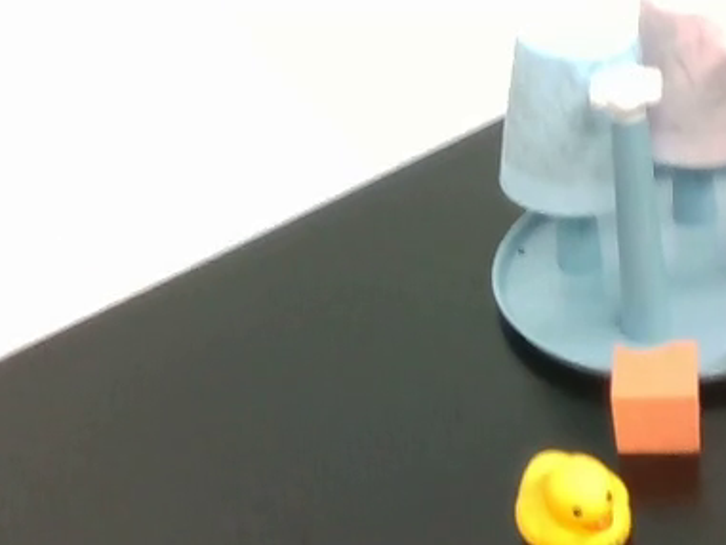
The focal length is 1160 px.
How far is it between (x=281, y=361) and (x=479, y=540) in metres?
0.184

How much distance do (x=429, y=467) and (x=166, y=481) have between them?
13.4 cm

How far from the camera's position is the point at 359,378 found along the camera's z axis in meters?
0.626

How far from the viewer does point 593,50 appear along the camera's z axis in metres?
0.560

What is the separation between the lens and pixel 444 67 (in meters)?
0.807

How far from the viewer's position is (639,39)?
0.566m

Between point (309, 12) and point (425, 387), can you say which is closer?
point (425, 387)

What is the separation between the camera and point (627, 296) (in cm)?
59.8

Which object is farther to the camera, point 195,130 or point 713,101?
point 195,130

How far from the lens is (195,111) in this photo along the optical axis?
722 millimetres

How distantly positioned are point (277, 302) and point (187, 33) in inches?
6.56

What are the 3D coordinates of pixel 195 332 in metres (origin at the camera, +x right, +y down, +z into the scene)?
(-0.099, 0.036, 0.691)

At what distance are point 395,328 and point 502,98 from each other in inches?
10.15

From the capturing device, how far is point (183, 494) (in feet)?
1.891

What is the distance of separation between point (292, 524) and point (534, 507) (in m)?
0.118

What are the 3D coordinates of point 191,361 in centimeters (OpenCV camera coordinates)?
(-9.8, 5.1, 66.8)

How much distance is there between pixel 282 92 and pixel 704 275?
0.289 metres

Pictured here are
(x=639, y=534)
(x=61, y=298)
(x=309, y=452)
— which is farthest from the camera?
(x=61, y=298)

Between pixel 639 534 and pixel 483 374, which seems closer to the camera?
pixel 639 534

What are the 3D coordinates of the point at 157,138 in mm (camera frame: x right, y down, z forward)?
(-124, -81, 717)

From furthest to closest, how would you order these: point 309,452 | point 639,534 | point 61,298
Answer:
point 61,298
point 309,452
point 639,534

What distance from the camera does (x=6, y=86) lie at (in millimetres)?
658

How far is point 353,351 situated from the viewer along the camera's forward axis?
0.648 metres
